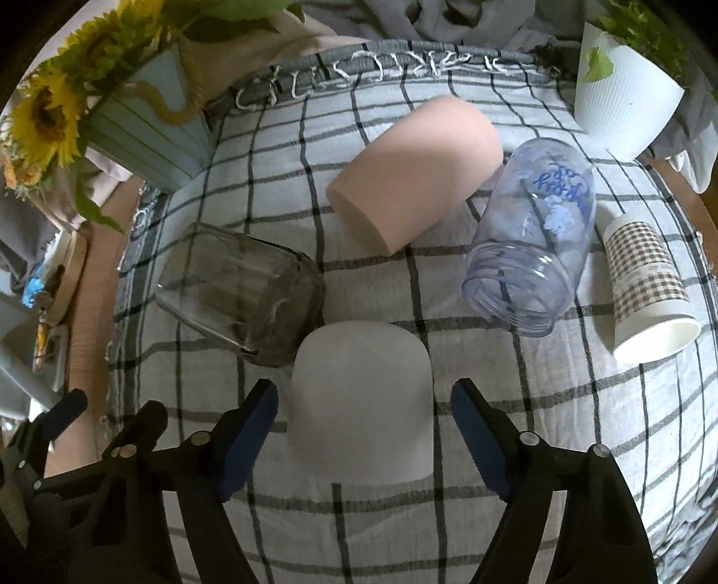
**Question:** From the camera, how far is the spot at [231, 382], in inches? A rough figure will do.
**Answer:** 7 in.

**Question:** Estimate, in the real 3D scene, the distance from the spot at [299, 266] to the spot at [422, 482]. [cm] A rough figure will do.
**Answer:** 14 cm.

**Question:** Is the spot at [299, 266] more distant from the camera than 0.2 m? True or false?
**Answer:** False.

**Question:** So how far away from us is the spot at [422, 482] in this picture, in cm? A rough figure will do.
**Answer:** 13 cm.

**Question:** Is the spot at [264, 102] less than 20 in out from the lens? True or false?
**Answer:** True.

